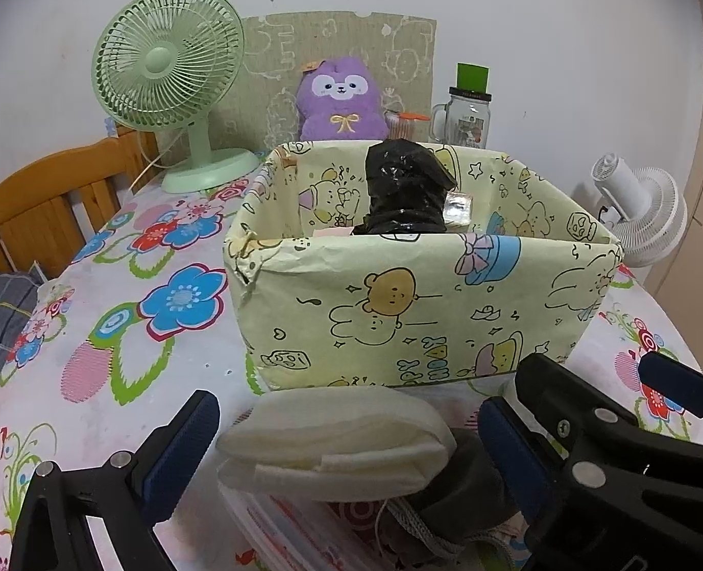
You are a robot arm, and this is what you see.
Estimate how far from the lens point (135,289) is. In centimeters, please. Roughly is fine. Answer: Around 24 centimeters
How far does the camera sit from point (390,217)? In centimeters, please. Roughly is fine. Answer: Around 17 centimeters
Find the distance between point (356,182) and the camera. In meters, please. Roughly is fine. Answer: Around 0.24 meters
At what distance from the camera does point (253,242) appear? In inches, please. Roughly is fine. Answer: Around 4 inches
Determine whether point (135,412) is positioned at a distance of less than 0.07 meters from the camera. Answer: No
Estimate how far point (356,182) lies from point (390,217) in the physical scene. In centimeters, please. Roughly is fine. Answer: Around 8 centimeters
